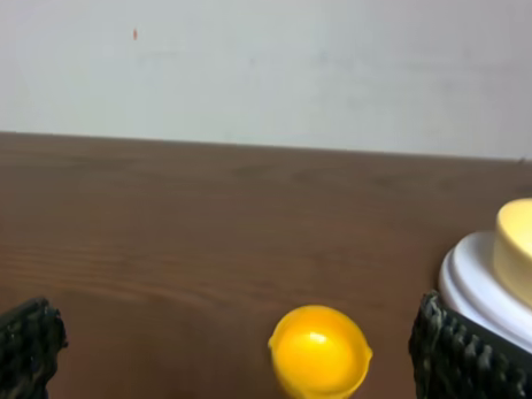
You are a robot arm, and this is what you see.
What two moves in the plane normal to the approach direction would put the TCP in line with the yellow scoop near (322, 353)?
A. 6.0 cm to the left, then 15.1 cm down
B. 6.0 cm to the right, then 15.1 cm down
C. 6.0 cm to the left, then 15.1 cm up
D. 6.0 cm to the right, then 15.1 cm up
B.
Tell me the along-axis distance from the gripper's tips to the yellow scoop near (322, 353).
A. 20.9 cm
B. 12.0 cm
B.
